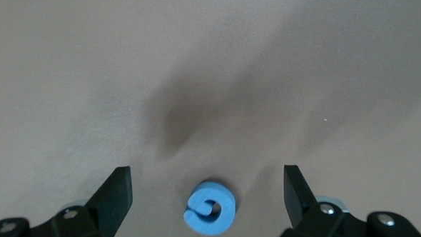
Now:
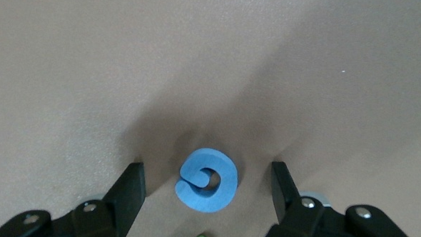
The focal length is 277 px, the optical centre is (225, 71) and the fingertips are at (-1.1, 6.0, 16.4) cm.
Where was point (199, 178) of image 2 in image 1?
[203, 208]
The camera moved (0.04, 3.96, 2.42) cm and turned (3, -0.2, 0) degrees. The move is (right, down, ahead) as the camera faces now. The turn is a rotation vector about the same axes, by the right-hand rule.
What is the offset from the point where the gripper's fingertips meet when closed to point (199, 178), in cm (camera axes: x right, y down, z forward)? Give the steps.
In image 1: (203, 208)
Lens distortion: small
Without the rotation = (203, 208) rotated by (-3, 0.2, 0) degrees = (203, 227)
Disparity in y = 227 − 178 = 49 px
Pixels from centre = 227 − 71 = 156 px
Depth = (focal length × move down − pixels from centre × move ahead) ÷ disparity = (277 × 3.96 − 156 × 2.42) ÷ 49 = (1096.92 − 377.52) ÷ 49 = 719.4 ÷ 49 = 14.7 cm
Right of the camera = (x − centre x) × depth ÷ focal length = (199 − 225) × 14.7 ÷ 277 = -1.4 cm
Down from the camera = (y − centre y) × depth ÷ focal length = (178 − 71) × 14.7 ÷ 277 = 5.7 cm
From the fingertips = (right, down, depth) − fingertips = (-1.4, 5.7, 14.7) − (-1.1, 6.0, 16.4) = (-0.3, -0.3, -1.7) cm
If I closed now, would that point be between the fingertips? yes
